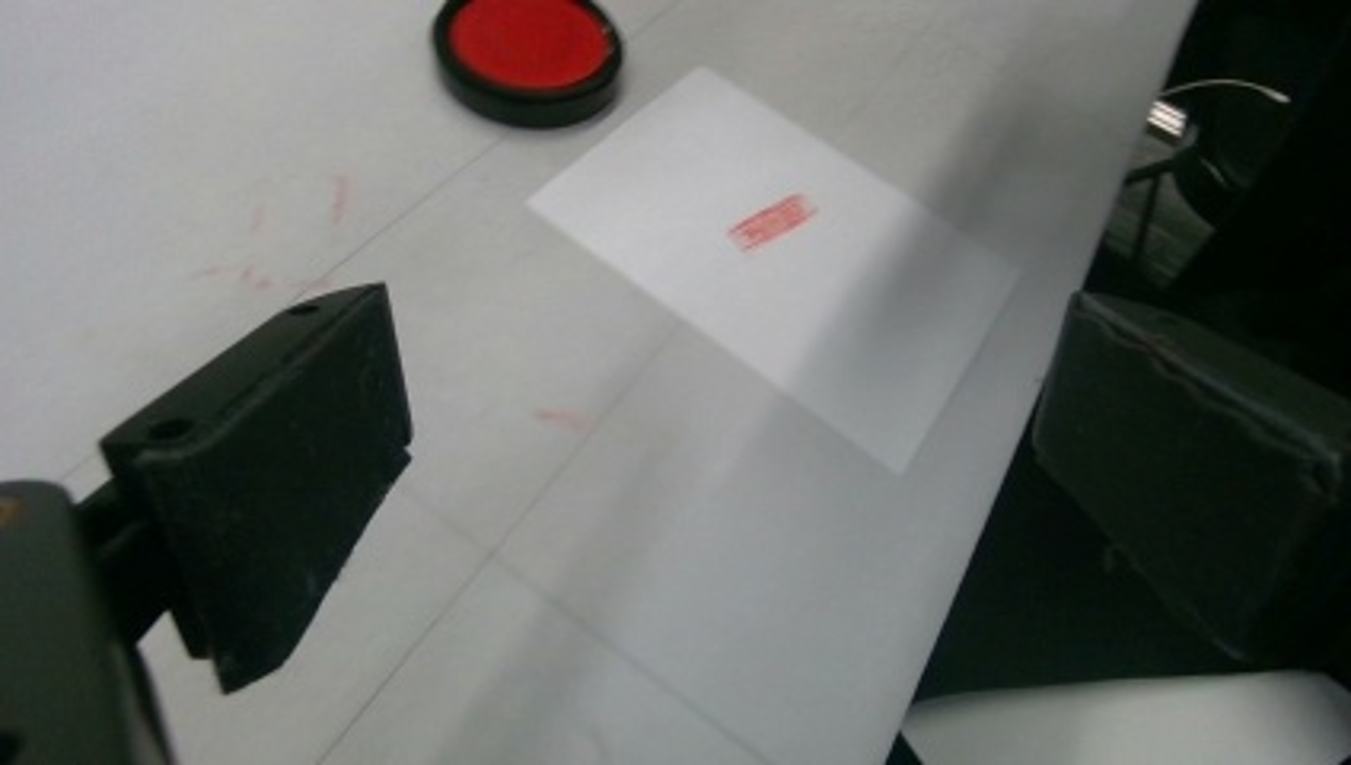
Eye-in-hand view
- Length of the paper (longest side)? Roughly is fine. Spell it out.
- Fifteen centimetres.
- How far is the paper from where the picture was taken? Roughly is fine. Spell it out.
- Twenty-four centimetres.
